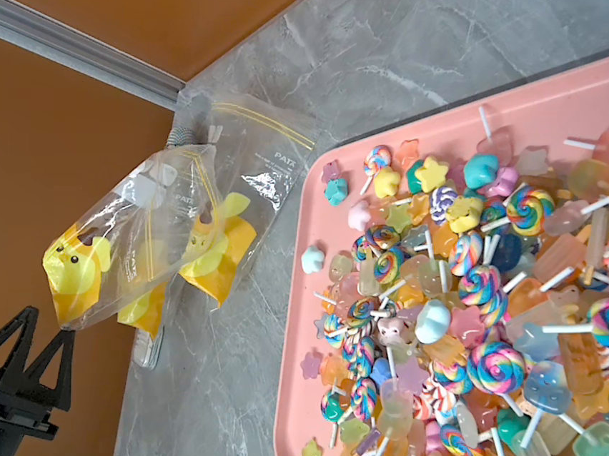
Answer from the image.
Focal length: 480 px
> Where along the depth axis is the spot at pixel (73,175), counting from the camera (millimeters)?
742 mm.
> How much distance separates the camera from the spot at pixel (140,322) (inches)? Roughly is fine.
21 in.
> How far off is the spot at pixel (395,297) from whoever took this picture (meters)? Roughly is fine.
0.34 m.
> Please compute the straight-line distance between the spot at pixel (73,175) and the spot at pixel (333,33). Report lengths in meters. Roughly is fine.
0.47 m.
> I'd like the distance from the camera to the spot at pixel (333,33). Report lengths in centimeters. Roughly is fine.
51 cm.
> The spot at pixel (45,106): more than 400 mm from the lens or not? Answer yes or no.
Yes.
